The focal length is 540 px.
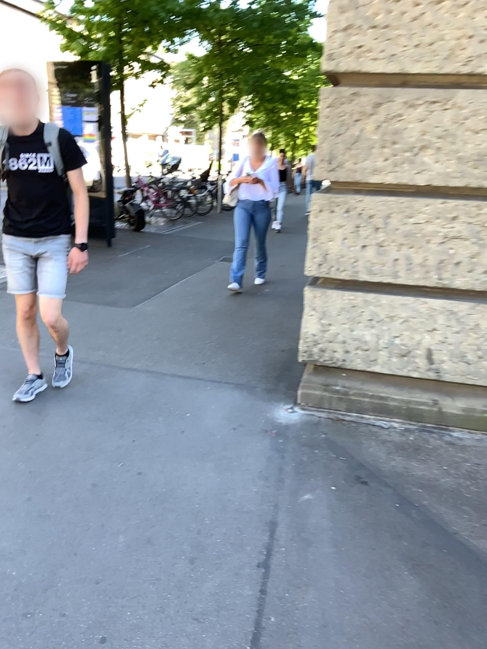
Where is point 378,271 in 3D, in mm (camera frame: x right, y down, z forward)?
(706, -272, 2879)

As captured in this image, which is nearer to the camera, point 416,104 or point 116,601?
point 116,601

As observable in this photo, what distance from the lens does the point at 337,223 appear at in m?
2.85

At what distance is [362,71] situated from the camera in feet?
8.61

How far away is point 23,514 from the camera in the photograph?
213 centimetres

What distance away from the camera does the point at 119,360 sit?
147 inches

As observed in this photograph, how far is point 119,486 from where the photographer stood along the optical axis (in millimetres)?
2346

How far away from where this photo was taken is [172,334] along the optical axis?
433cm

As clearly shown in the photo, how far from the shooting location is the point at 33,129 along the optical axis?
2701mm

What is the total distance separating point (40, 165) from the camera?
2758 millimetres

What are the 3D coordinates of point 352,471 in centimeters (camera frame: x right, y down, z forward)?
(51, 71, 259)

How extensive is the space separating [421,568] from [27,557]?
141 cm

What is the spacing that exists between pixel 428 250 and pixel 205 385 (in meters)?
1.56

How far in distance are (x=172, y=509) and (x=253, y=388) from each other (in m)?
1.31

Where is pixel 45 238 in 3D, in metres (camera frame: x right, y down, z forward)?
(-1.06, -0.45, 2.91)

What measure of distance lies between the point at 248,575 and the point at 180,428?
3.59 ft

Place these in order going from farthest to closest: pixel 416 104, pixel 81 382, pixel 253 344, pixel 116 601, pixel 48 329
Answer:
pixel 253 344, pixel 81 382, pixel 48 329, pixel 416 104, pixel 116 601

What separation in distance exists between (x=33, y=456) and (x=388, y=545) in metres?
1.61

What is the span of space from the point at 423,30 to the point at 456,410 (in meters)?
1.93

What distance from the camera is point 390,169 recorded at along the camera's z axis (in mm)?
2713

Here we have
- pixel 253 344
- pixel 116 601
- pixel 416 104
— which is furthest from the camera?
pixel 253 344

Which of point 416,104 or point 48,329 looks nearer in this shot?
point 416,104

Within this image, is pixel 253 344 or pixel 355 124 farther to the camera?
pixel 253 344
